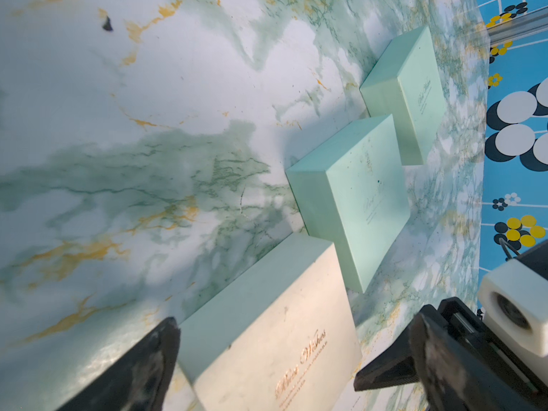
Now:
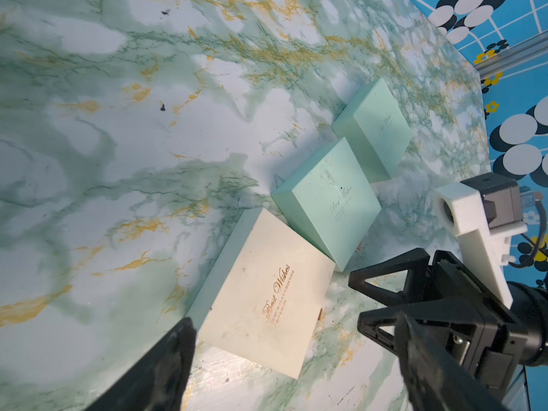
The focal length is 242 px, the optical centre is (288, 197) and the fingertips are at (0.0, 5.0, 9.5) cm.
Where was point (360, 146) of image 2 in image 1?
[396, 119]
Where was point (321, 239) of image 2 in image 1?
[348, 249]
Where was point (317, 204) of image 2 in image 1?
[350, 198]
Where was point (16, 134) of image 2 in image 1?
out of view
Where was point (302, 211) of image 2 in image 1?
[335, 212]
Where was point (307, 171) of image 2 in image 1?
[341, 152]
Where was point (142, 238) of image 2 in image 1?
[78, 274]
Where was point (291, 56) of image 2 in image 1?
out of view
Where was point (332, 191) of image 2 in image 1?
[368, 184]
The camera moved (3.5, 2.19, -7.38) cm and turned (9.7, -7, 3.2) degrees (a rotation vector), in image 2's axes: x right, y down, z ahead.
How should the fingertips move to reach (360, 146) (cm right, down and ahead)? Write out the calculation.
In image 1: (396, 119)
Lens distortion: small
Without the rotation = (396, 119) rotated by (-9.7, 7, -3.2) degrees = (425, 152)
Parallax in x = 425 - 360 = 65 px
Pixels from centre = 425 - 288 = 137 px
Depth = (focal length * move right - pixels from centre * move ahead) / parallax = (242 * 3.5 - 137 * (-7.38)) / 65 = (847 - (-1011.06)) / 65 = 1858.06 / 65 = 28.6 cm
Right of the camera ~ 8.6 cm
Down from the camera ~ -5.7 cm
Offset = (right, down, depth) - fingertips = (8.6, -5.7, 28.6) - (0.0, 5.0, 9.5) = (8.6, -10.7, 19.1) cm
Between the fingers? no
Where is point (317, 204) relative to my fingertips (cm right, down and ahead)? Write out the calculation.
In image 1: (350, 198)
Lens distortion: small
Without the rotation = (350, 198) rotated by (-9.7, 7, -3.2) degrees = (385, 236)
Parallax in x = 385 - 317 = 68 px
Pixels from centre = 385 - 288 = 97 px
Depth = (focal length * move right - pixels from centre * move ahead) / parallax = (242 * 3.5 - 97 * (-7.38)) / 68 = (847 - (-715.86)) / 68 = 1562.86 / 68 = 23.0 cm
Right of the camera = (x - centre x) * depth / focal length = (317 - 288) * 23.0 / 242 = 2.8 cm
Down from the camera = (y - centre y) * depth / focal length = (204 - 197) * 23.0 / 242 = 0.7 cm
Offset = (right, down, depth) - fingertips = (2.8, 0.7, 23.0) - (0.0, 5.0, 9.5) = (2.8, -4.3, 13.5) cm
Between the fingers? no
